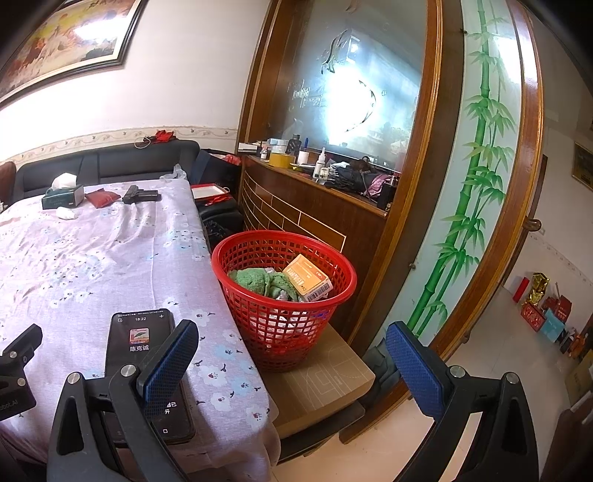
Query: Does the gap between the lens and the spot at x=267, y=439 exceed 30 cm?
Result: no
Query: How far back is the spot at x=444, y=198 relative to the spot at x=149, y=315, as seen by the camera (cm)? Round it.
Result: 27 cm
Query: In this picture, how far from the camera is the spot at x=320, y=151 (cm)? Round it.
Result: 90 cm
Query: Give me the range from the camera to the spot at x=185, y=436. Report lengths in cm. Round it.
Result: 12 cm
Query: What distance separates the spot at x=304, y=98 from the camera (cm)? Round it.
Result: 96 cm
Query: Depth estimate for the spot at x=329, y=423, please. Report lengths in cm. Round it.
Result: 36 cm
